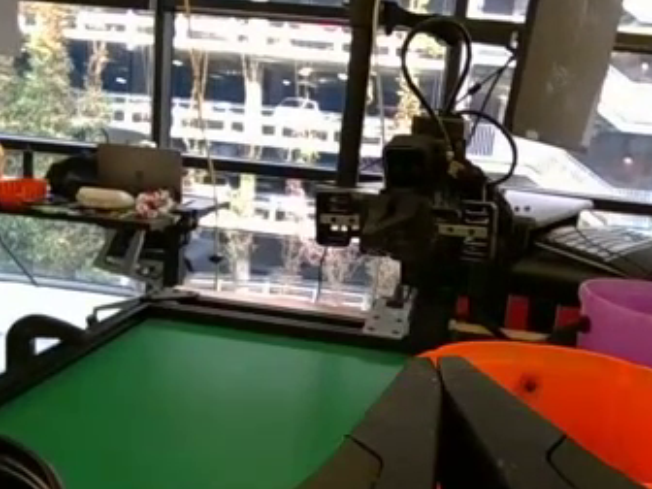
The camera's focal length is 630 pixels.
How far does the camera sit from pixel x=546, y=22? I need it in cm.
104.6 cm
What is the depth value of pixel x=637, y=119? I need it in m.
3.380 m
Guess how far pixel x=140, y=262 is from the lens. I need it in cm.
288.5 cm
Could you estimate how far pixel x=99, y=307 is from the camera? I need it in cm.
326.5 cm
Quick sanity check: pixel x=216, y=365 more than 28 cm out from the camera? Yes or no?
yes
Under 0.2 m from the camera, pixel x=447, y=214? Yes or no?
no
